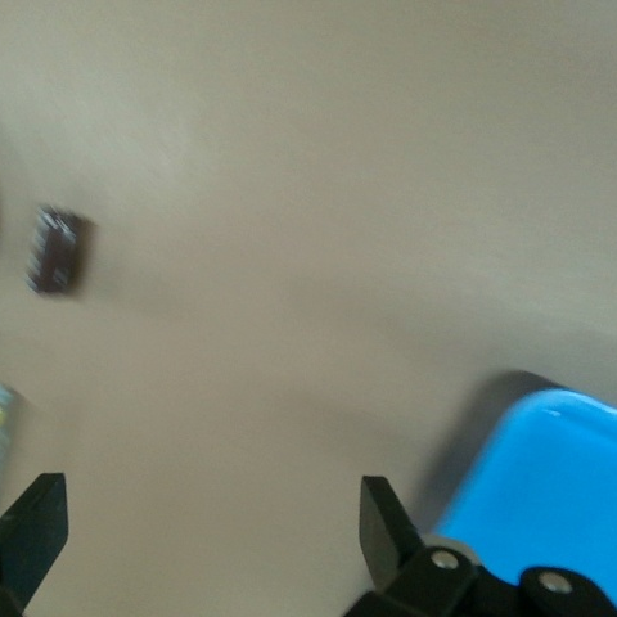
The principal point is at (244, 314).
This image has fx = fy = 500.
Starting at the gripper's fingertips, how far do you go along each camera axis (x right, y down, z forward) to get to the dark brown electrolytic capacitor? Answer in cm as x, y, z.
[-12.5, -9.8, 18.8]

